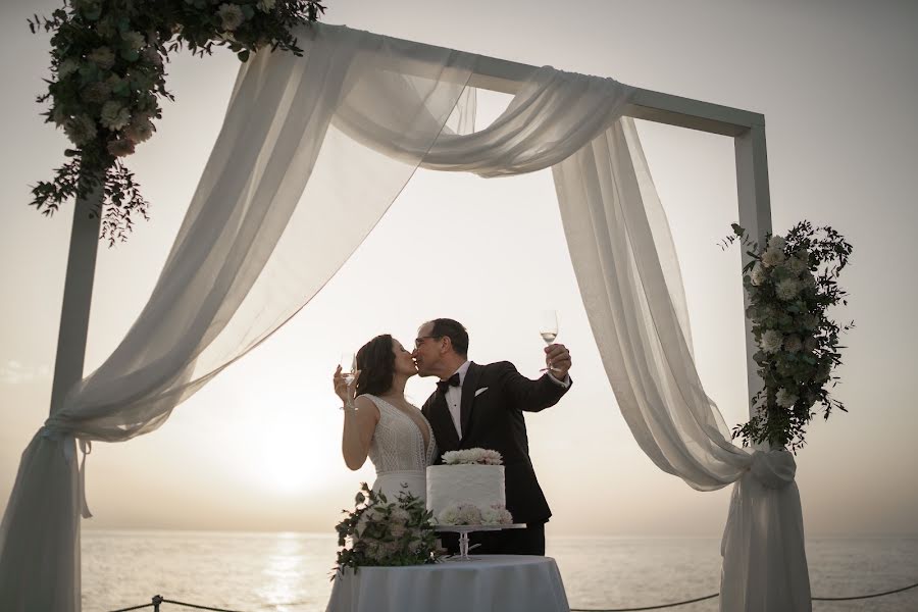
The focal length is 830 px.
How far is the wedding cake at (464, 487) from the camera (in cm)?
298.8
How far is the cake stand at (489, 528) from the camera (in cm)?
294.3
